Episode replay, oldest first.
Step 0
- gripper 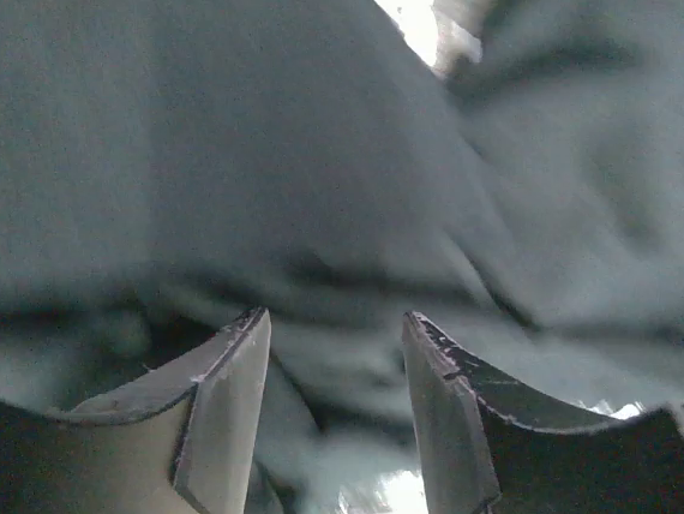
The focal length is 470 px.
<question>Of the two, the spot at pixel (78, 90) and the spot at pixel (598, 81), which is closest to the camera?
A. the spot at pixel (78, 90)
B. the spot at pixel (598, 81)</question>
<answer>A. the spot at pixel (78, 90)</answer>
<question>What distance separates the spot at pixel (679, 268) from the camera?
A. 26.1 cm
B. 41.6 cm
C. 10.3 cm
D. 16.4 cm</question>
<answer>A. 26.1 cm</answer>
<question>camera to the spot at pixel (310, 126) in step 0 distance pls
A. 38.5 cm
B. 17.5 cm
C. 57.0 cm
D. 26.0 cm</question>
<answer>B. 17.5 cm</answer>
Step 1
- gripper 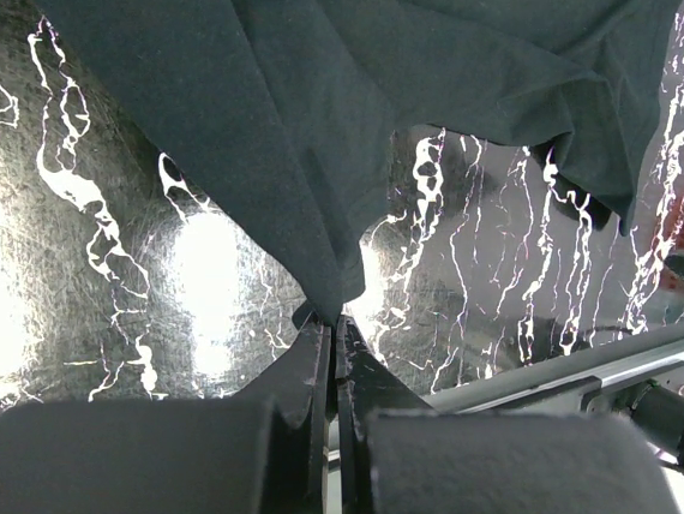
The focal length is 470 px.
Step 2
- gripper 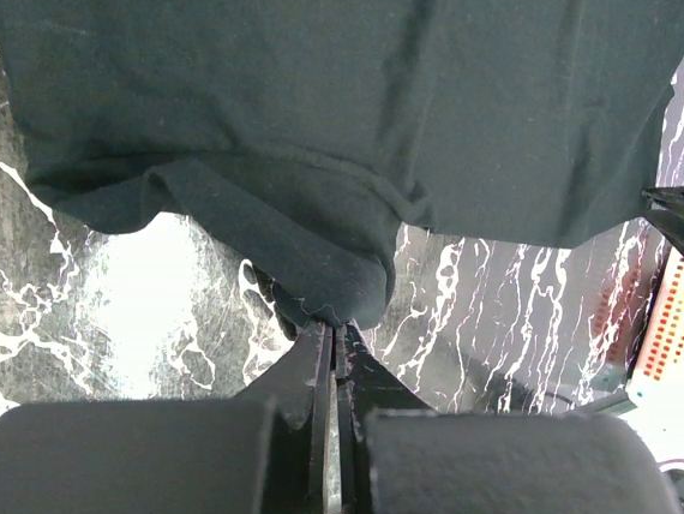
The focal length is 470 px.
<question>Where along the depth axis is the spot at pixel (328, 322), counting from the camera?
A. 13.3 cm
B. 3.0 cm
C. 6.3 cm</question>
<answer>A. 13.3 cm</answer>
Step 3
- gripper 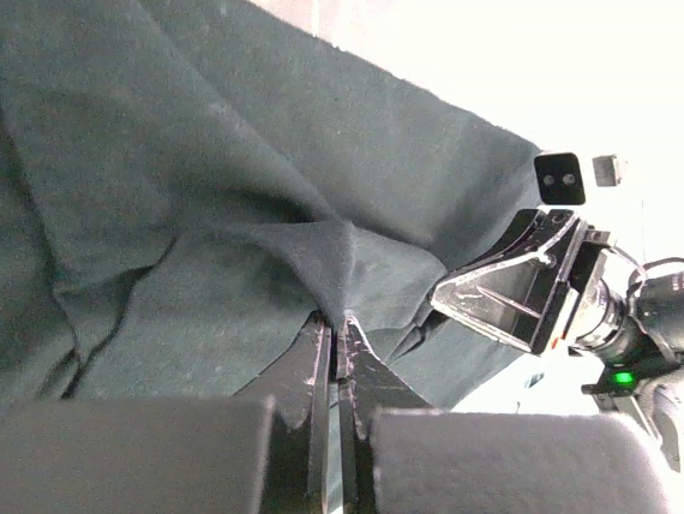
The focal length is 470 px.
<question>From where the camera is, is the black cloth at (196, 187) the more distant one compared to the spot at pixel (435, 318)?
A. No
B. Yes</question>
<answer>A. No</answer>
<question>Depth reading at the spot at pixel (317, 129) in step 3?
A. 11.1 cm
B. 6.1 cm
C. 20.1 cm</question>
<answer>C. 20.1 cm</answer>
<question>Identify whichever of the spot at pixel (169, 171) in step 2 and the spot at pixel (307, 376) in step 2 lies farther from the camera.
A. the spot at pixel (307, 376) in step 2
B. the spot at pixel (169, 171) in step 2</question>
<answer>B. the spot at pixel (169, 171) in step 2</answer>
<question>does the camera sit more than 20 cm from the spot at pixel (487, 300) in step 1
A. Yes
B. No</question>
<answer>A. Yes</answer>
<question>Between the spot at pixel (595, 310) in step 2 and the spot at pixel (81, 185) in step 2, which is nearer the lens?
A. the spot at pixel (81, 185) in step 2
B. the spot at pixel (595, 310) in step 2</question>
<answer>A. the spot at pixel (81, 185) in step 2</answer>
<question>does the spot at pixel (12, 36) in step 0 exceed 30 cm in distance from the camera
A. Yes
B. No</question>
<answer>B. No</answer>
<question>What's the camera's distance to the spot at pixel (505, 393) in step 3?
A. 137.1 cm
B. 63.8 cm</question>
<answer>B. 63.8 cm</answer>
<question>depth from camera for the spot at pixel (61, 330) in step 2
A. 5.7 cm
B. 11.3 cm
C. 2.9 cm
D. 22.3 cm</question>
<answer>D. 22.3 cm</answer>
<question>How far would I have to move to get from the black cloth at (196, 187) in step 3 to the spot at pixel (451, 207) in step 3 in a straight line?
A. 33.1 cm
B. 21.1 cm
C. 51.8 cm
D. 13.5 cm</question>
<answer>B. 21.1 cm</answer>
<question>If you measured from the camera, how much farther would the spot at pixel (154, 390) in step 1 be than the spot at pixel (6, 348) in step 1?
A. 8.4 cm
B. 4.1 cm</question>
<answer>B. 4.1 cm</answer>
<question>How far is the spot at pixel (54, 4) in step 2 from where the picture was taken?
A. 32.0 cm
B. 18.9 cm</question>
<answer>B. 18.9 cm</answer>
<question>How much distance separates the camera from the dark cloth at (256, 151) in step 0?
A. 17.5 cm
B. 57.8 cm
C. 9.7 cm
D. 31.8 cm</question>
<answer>A. 17.5 cm</answer>
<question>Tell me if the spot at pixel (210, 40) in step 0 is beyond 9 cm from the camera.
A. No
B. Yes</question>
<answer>B. Yes</answer>
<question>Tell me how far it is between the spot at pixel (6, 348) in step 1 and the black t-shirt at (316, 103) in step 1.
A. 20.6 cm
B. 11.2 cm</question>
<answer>A. 20.6 cm</answer>
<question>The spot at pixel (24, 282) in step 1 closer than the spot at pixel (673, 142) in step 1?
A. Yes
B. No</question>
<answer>A. Yes</answer>
